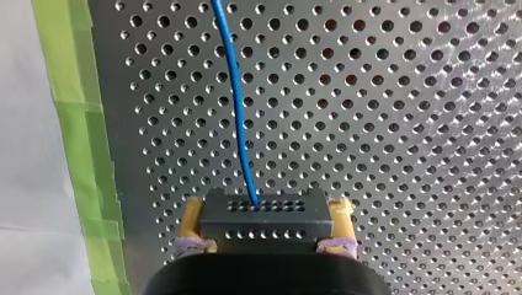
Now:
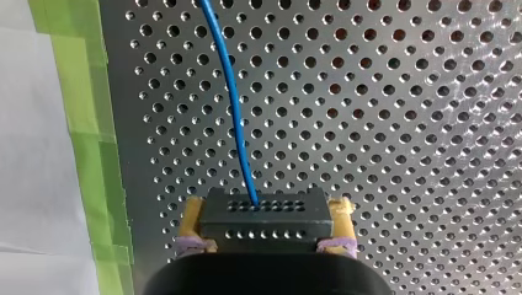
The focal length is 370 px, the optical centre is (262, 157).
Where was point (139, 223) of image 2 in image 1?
[129, 196]
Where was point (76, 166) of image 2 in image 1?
[62, 138]
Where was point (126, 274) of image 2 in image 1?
[116, 250]
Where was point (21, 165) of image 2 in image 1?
[5, 137]
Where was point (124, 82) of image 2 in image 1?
[110, 48]
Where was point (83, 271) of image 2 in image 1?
[72, 247]
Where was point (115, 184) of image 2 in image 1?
[103, 157]
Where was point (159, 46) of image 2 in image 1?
[145, 8]
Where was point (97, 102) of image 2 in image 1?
[82, 69]
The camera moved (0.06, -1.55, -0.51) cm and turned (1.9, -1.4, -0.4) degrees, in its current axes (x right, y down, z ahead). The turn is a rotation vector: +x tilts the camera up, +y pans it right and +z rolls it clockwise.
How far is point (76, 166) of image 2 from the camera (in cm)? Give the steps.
Match in image 1: (62, 138)
Lens distortion: small
Without the rotation = (62, 138) rotated by (-1.9, 1.4, 0.4) degrees = (74, 149)
Shift in y = 149 − 166 = -17 px
Pixels from centre = 149 − 157 = -8 px
Depth = (focal length × move down − pixels from centre × move ahead) / shift = (370 × (-1.55) − (-8) × (-0.51)) / (-17) = (-573.5 − 4.08) / (-17) = -577.58 / (-17) = 34.0 cm
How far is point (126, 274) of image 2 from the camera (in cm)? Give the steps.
Match in image 1: (116, 250)
Lens distortion: small
Without the rotation = (116, 250) rotated by (-1.9, 1.4, 0.4) degrees = (124, 261)
Shift in y = 261 − 274 = -13 px
Pixels from centre = 261 − 157 = 104 px
Depth = (focal length × move down − pixels from centre × move ahead) / shift = (370 × (-1.55) − 104 × (-0.51)) / (-13) = (-573.5 − (-53.04)) / (-13) = -520.46 / (-13) = 40.0 cm
